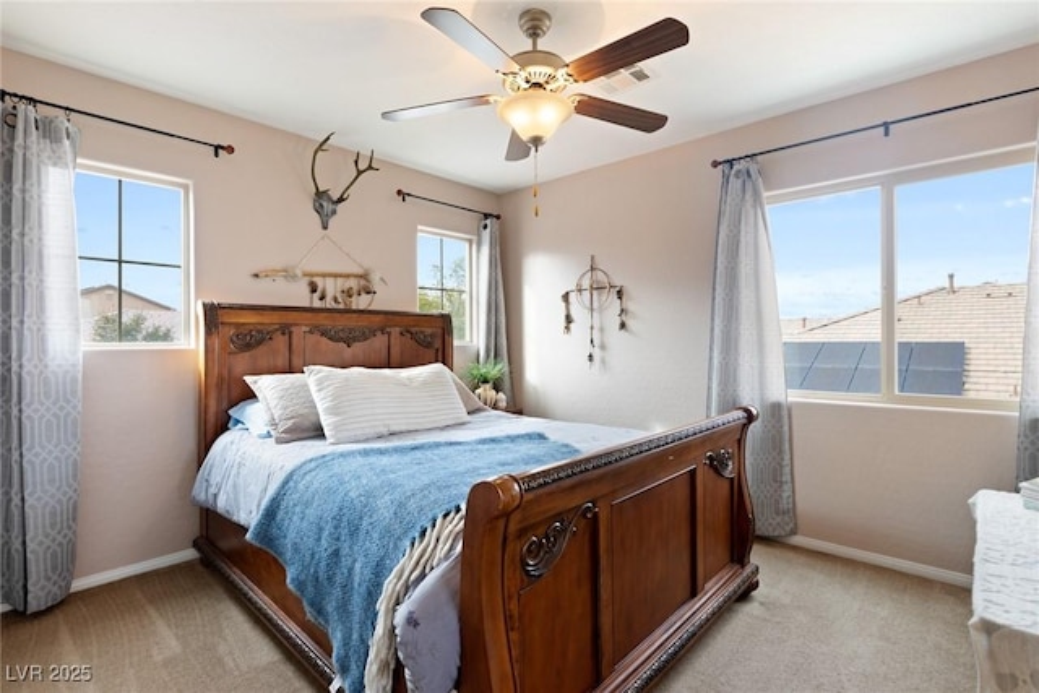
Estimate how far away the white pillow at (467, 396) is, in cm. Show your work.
Opposite edges: (451, 373), (486, 410)
Physical size ~ 33.7 cm
Apparent size = sqrt((486 - 451)**2 + (410 - 373)**2) = 51 px
Focal length ~ 510 px
Distance from the camera = focal length * physical size / apparent size = 510 * 33.7 / 51 = 337.0 cm
